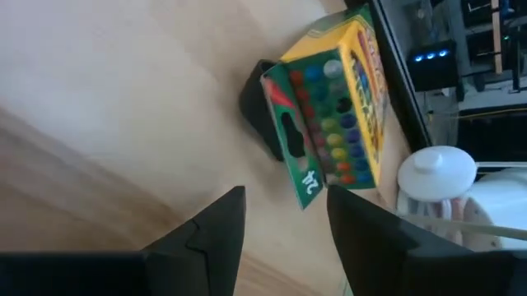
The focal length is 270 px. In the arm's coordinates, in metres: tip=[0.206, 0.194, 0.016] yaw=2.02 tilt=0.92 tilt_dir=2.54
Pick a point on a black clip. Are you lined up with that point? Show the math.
Black clip: at (263, 115)
Spot straight below the gripper: (244, 192)
Gap right in the picture ≈ 0.001 m
Gap up in the picture ≈ 0.036 m
Picture right, in the arm's axes = (cos(yaw), sin(yaw)) = (cos(2.02), sin(2.02)) = (-0.434, 0.901)
Picture up, in the arm's axes = (-sin(yaw), cos(yaw)) = (-0.901, -0.434)
Move = gap right * picture right + gap up * picture up = 0.001 * (-0.434, 0.901) + 0.036 * (-0.901, -0.434) = (-0.033, -0.015) m
New position = tip + move = (0.206, 0.194) + (-0.033, -0.015) = (0.173, 0.179) m
Distance to move = sqrt((-0.033)^2 + (-0.015)^2) = 0.036 m
Lined up (within 0.02 m)? 0.036 >= 0.02, so no
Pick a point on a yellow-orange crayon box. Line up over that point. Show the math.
Yellow-orange crayon box: at (334, 107)
Spot straight below the gripper: (244, 192)
Gap right in the picture ≈ 0.020 m
Gap up in the picture ≈ 0.039 m
Picture right, in the arm's axes = (cos(yaw), sin(yaw)) = (cos(2.02), sin(2.02)) = (-0.434, 0.901)
Picture up, in the arm's axes = (-sin(yaw), cos(yaw)) = (-0.901, -0.434)
Move = gap right * picture right + gap up * picture up = 0.020 * (-0.434, 0.901) + 0.039 * (-0.901, -0.434) = (-0.044, 0.001) m
New position = tip + move = (0.206, 0.194) + (-0.044, 0.001) = (0.162, 0.195) m
Distance to move = sqrt((-0.044)^2 + 0.001^2) = 0.044 m
Lined up before moving (within 0.02 m)? 0.044 >= 0.02, so no
